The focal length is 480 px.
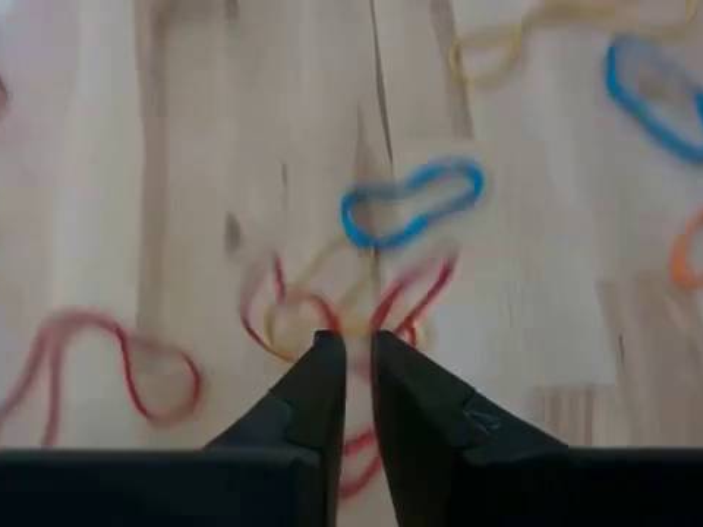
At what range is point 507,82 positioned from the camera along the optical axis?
0.857ft

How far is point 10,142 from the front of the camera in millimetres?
249

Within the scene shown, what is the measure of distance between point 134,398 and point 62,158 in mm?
137

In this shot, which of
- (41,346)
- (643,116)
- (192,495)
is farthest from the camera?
(643,116)

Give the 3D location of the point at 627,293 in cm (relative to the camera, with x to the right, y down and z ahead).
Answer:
(12.8, 1.4, 22.9)

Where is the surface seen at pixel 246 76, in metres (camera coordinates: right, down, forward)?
(-0.059, -0.104, 0.261)

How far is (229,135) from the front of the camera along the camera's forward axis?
0.251 m

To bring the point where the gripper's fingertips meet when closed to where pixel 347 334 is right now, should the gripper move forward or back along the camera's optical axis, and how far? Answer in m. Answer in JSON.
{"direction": "forward", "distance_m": 0.112}

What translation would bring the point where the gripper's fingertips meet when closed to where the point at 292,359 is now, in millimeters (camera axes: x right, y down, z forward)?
(-29, 24, 108)

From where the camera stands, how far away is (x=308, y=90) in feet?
0.850

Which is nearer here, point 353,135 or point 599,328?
point 599,328

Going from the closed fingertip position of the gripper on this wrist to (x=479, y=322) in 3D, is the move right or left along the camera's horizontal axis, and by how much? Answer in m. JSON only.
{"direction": "right", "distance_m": 0.057}

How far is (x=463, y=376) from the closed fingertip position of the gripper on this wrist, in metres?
0.122

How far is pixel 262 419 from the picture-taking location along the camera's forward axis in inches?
2.58

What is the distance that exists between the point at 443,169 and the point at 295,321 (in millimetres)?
107

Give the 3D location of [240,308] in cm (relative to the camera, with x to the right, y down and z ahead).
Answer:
(-5.3, 2.1, 22.4)

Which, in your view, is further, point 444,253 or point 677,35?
point 677,35

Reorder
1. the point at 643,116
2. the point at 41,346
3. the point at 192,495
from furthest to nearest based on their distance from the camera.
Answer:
the point at 643,116 > the point at 41,346 > the point at 192,495

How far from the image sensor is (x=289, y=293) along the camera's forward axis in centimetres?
22.7

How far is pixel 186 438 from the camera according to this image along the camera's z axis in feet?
0.680

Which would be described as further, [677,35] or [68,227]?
[677,35]

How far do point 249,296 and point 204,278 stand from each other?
0.025m

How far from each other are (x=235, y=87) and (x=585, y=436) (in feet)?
0.801

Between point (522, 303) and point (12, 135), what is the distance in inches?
11.20

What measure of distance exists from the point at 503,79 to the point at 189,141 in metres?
0.172

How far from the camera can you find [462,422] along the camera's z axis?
0.216 ft

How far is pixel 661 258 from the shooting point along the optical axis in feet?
0.768
